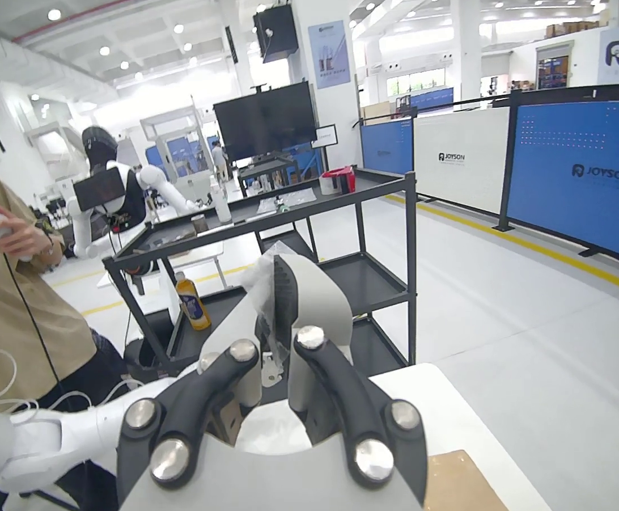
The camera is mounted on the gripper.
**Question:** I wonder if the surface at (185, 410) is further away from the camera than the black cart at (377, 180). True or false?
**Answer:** False

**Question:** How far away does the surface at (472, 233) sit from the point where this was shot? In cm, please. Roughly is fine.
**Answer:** About 253 centimetres

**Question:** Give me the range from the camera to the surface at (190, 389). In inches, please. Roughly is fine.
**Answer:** About 3 inches

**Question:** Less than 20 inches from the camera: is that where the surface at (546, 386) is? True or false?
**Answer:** False

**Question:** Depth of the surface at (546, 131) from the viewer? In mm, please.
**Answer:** About 1955 millimetres

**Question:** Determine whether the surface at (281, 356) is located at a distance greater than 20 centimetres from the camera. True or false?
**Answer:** False

